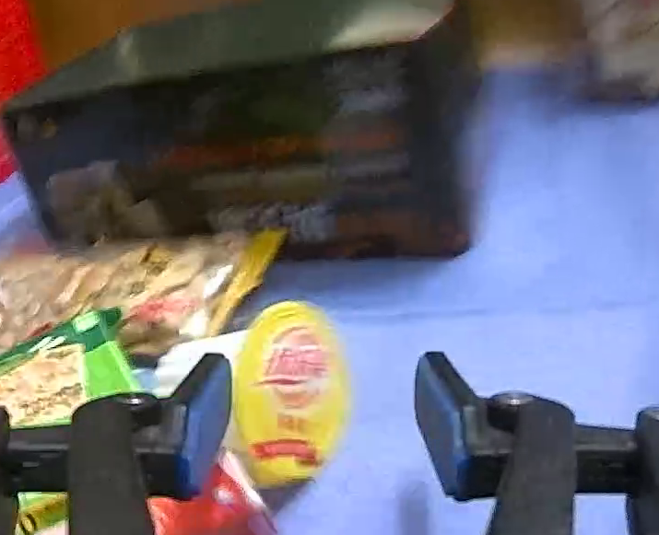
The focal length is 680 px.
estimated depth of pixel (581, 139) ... 29.4 cm
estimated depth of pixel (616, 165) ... 26.6 cm
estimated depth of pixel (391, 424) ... 18.8 cm
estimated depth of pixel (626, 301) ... 19.5 cm
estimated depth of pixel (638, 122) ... 29.0 cm
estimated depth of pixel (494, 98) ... 36.3 cm
